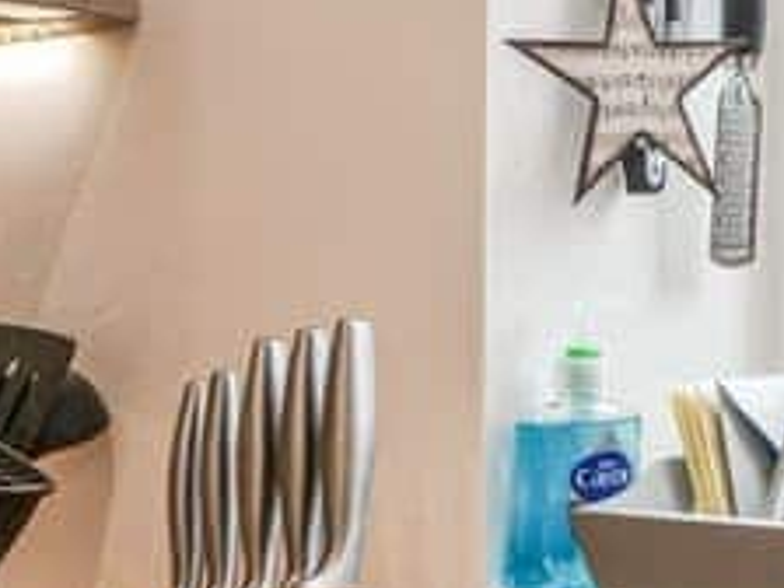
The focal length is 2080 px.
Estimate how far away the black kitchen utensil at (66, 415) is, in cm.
138.8
